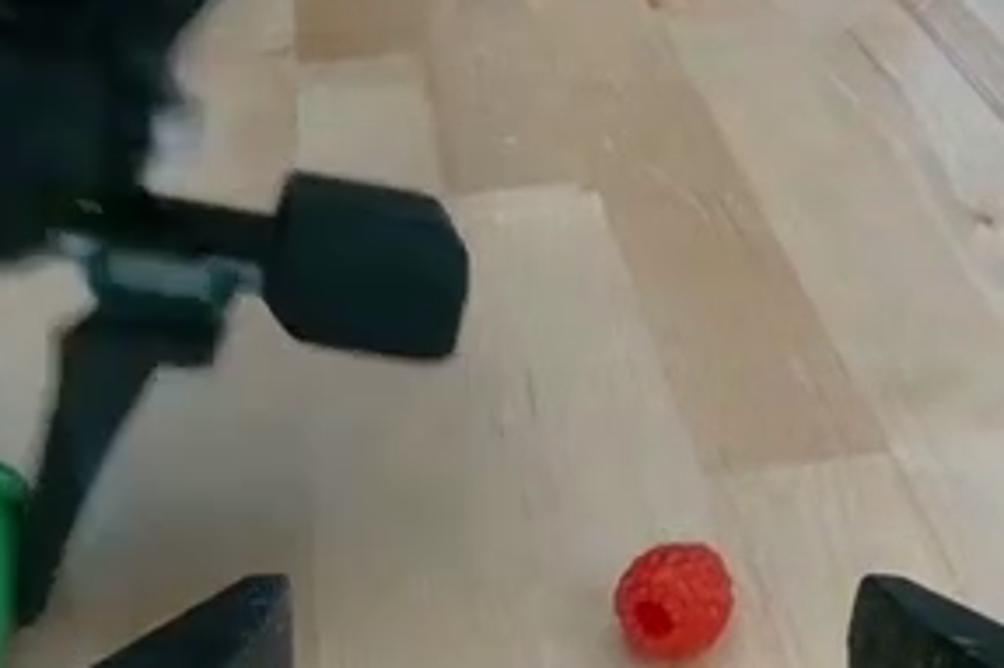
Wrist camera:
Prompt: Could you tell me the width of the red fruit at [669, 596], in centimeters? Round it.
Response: 2 cm

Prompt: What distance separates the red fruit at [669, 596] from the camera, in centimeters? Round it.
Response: 23 cm

